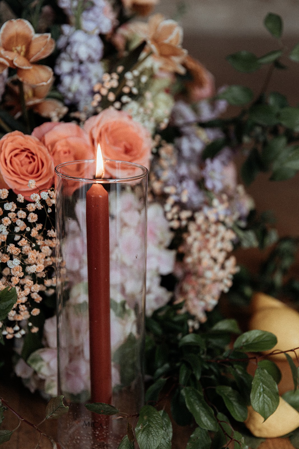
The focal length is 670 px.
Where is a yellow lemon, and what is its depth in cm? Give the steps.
Pixel: (264, 302)
Opposite edges: (251, 302), (285, 304)
Size in pixels = √((285 - 251)² + (304 - 302)²) = 34 px
Actual size ≈ 4.4 cm
Distance from the camera = focal length × actual size / size in pixels = 670 × 4.4 / 34 = 86.7 cm
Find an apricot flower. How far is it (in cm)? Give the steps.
Pixel: (120, 136)
Opposite edges: (88, 118), (150, 155)
Size in pixels = √((150 - 88)² + (155 - 118)²) = 72 px
Actual size ≈ 7.6 cm
Distance from the camera = focal length × actual size / size in pixels = 670 × 7.6 / 72 = 70.7 cm
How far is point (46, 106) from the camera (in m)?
0.782
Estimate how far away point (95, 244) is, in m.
0.589
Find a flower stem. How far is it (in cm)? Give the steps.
Pixel: (24, 107)
Opposite edges: (20, 81), (29, 133)
Size in pixels = √((29 - 20)² + (133 - 81)²) = 53 px
Actual size ≈ 5.7 cm
Distance from the camera = focal length × actual size / size in pixels = 670 × 5.7 / 53 = 72.1 cm
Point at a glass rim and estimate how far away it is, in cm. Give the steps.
Pixel: (101, 179)
Opposite edges: (54, 171), (147, 173)
Size in pixels = √((147 - 54)² + (173 - 171)²) = 93 px
Actual size ≈ 8.3 cm
Distance from the camera = focal length × actual size / size in pixels = 670 × 8.3 / 93 = 59.8 cm
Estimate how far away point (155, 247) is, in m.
0.792
